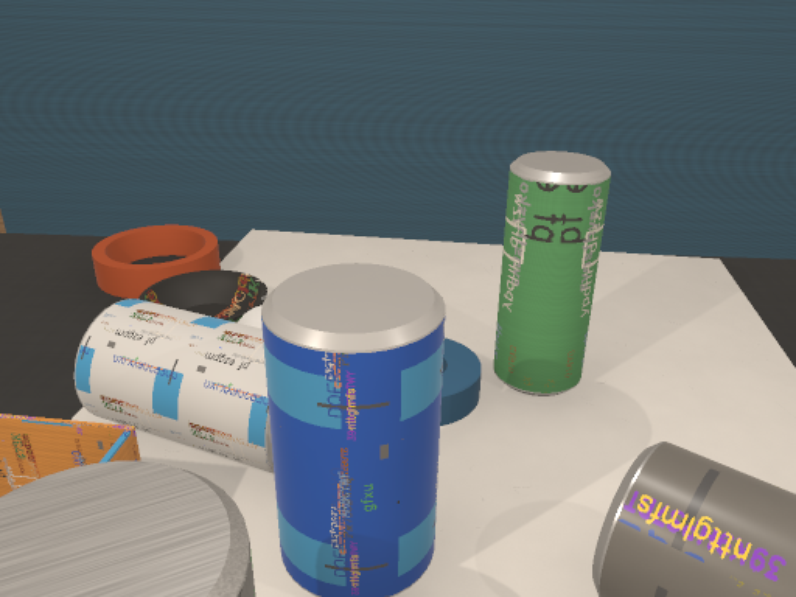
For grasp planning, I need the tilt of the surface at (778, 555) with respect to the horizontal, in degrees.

32

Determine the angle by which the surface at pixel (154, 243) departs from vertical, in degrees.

0

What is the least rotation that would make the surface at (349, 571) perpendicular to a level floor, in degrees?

0

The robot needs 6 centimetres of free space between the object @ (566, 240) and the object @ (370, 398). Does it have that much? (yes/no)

yes

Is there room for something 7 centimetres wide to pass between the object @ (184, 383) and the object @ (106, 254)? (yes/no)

yes

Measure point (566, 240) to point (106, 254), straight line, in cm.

37

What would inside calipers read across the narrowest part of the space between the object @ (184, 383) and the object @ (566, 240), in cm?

10

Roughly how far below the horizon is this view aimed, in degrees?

26

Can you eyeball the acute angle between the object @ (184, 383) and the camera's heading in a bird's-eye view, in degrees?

66

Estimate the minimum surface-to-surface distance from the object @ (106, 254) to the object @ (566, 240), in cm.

24

